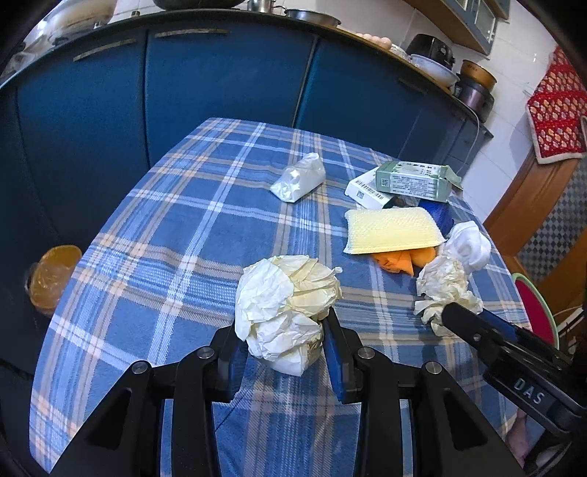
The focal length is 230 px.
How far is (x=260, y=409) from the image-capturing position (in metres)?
0.104

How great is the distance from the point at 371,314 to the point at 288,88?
1.750 ft

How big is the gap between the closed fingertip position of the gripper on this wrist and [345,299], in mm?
54

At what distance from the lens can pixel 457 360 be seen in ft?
0.453

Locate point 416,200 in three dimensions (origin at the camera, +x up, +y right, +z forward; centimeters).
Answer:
(7.5, 19.3, 29.7)

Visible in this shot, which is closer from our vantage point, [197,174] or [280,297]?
[280,297]

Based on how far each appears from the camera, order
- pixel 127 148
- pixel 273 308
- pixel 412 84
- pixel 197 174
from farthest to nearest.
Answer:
pixel 412 84
pixel 127 148
pixel 197 174
pixel 273 308

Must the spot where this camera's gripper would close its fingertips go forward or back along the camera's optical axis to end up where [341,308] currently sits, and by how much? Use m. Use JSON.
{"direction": "forward", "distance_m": 0.027}

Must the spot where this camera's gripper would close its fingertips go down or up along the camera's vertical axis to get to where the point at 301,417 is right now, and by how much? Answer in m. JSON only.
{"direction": "down", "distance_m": 0.061}

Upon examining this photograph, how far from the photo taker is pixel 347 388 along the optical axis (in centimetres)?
6.5

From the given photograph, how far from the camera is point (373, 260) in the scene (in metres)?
0.198

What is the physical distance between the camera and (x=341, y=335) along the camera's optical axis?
0.091m

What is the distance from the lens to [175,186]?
0.212m

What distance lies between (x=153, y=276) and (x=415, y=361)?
0.205 m

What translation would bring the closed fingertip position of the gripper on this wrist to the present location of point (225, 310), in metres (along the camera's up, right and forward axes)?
(-0.004, -0.040, 0.009)

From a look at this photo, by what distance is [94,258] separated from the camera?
5.39 inches

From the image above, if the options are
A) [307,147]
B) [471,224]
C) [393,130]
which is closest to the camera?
[471,224]

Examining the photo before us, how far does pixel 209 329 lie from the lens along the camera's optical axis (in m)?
0.129

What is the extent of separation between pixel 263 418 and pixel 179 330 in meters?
0.074

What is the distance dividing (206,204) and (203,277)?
83 mm

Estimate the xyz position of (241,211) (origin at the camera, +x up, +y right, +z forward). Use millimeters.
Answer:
(36, -43, 205)

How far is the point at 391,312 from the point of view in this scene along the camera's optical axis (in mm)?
163

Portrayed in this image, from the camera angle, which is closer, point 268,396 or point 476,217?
point 268,396

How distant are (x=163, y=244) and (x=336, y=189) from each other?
0.664 feet

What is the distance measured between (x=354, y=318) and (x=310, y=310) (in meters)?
0.075

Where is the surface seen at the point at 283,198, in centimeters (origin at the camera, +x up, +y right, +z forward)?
(5.2, -0.5, 22.3)

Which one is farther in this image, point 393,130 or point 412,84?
point 393,130
